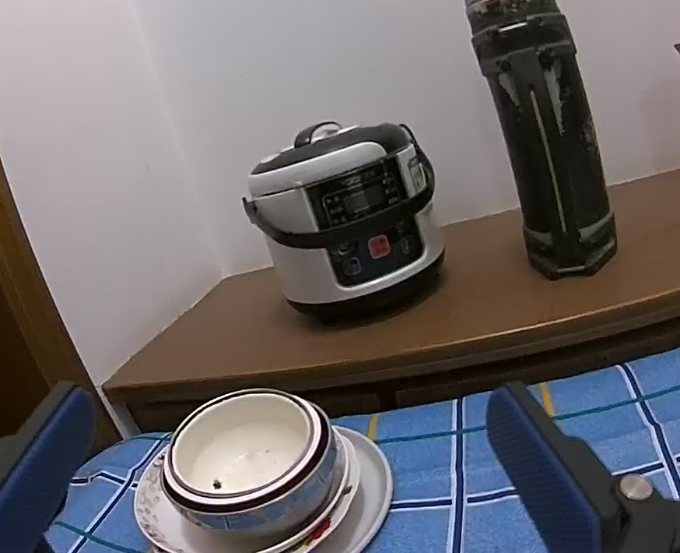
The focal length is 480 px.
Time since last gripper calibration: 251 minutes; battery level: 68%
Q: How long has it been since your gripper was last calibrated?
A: It has been 251 minutes since my gripper was last calibrated.
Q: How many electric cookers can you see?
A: You can see one electric cooker.
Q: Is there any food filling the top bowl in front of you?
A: No, it's not filled.
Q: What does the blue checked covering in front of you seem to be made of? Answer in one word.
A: Fabric
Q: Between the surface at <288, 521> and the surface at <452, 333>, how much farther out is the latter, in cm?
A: It's 18.2 cm farther away.
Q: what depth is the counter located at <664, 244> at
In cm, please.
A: About 46.0 cm from the camera.
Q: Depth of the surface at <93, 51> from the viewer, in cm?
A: Around 64.5 cm.
